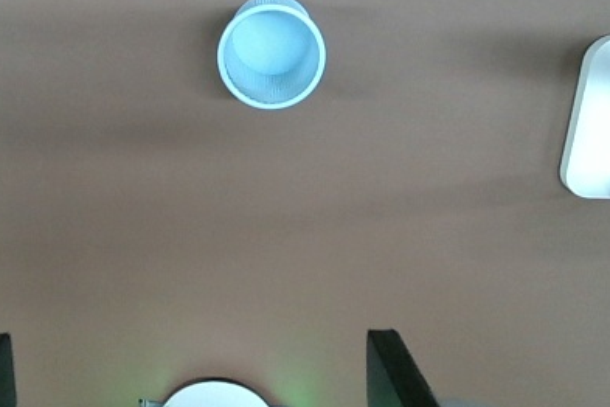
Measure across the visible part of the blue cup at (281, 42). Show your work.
Real span ≈ 9.3 cm
Endpoints: (239, 98), (306, 10)
Apparent span = √((306 − 239)² + (98 − 10)²) = 111 px
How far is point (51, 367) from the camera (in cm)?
73.5
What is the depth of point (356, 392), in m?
0.728
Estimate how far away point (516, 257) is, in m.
0.662
